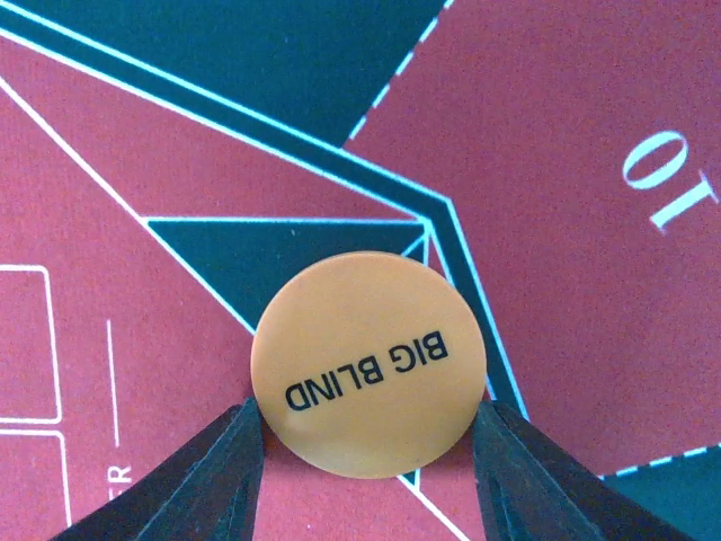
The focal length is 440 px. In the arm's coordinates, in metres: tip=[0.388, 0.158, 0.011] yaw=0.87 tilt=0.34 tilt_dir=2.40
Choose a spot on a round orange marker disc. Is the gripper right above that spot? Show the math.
Round orange marker disc: pixel (368, 355)
Where the gripper would land: (368, 425)
Gap right in the image ≈ 0.000 m
Gap up in the image ≈ 0.017 m
Image right, in the arm's axes = (cos(yaw), sin(yaw)) = (cos(0.87), sin(0.87)) = (0.645, 0.764)
Image up, in the arm's axes = (-sin(yaw), cos(yaw)) = (-0.764, 0.645)
Move = gap right · image right + gap up · image up = 0.000 · (0.645, 0.764) + 0.017 · (-0.764, 0.645) = (-0.013, 0.011) m
Goal = tip + move = (0.388, 0.158) + (-0.013, 0.011) = (0.375, 0.169) m
Distance to move = √((-0.013)² + 0.011²) = 0.017 m
Lined up (within 0.02 m)? 0.017 < 0.02, so yes
